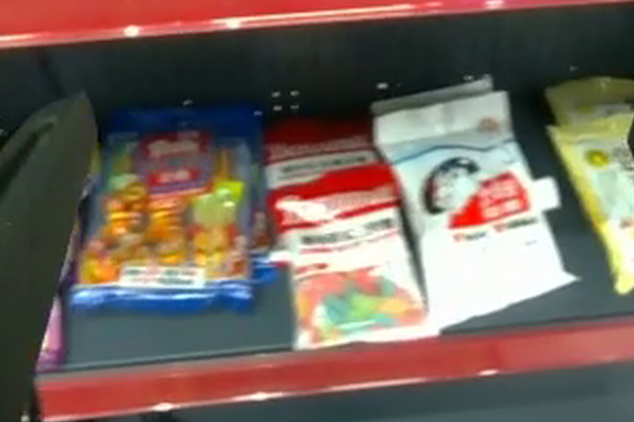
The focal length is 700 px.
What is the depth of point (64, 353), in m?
0.597
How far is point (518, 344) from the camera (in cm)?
61.9
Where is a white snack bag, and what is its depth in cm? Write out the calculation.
Location: (450, 149)
Edges: (441, 105), (504, 305)
Size in pixels = sqrt((504 - 441)**2 + (305 - 105)**2) = 210 px
Real size ~ 20.5 cm
Distance = focal length * real size / size in pixels = 700 * 20.5 / 210 = 68.3 cm
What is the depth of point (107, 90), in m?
0.733
